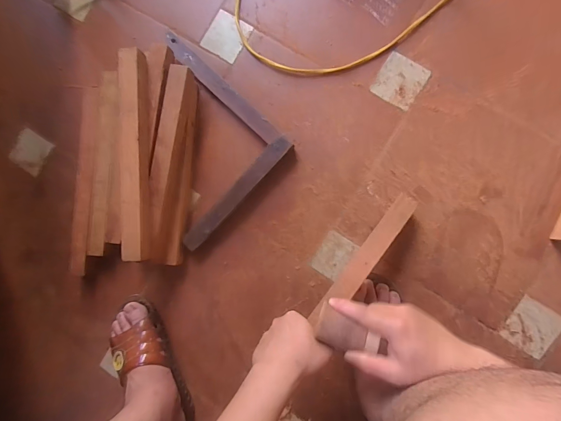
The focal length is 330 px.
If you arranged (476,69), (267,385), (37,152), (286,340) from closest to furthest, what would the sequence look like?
(267,385) → (286,340) → (476,69) → (37,152)

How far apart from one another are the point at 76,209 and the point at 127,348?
0.262m

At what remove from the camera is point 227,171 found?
58.2cm

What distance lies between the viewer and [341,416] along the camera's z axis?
558mm

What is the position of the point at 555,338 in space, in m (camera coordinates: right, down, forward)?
(0.430, 0.200, 0.535)

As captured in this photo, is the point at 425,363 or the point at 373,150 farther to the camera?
the point at 373,150

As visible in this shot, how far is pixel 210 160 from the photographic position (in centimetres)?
59.1

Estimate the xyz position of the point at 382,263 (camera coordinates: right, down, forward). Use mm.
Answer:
(171, 89, 561)

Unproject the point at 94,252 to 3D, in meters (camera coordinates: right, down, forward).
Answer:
(-0.338, 0.077, 0.577)

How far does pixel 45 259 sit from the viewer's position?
0.631 metres

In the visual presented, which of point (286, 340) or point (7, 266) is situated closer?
point (286, 340)

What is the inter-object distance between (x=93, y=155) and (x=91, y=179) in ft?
0.143

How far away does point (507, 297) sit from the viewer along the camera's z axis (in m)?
0.541

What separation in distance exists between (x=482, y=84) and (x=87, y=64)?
2.294ft

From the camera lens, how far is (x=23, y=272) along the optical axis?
0.634 meters

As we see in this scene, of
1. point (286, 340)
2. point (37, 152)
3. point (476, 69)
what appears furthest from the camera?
point (37, 152)

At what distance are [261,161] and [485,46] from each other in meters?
0.404

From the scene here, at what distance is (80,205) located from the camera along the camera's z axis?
1.884 feet

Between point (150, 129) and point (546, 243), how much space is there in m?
0.660

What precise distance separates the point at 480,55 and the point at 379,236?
342 mm

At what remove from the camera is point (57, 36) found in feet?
2.034

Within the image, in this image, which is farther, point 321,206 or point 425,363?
point 321,206

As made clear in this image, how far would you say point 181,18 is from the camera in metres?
0.595
